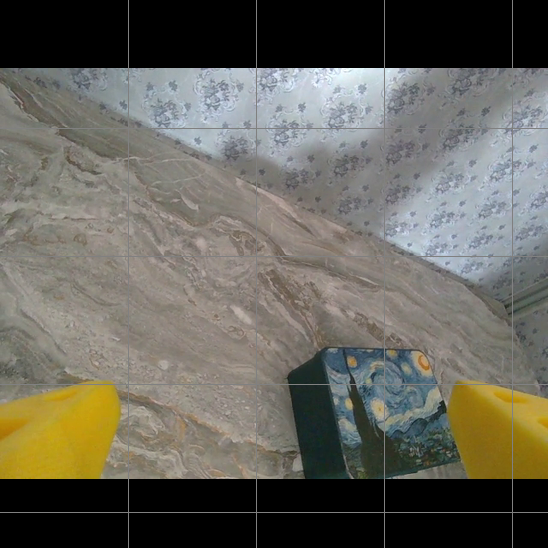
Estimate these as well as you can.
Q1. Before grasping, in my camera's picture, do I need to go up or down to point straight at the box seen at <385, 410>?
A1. The gripper should go down.

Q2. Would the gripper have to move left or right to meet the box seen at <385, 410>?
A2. Confirmed: right.

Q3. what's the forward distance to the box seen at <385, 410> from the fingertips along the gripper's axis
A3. 189 millimetres more.

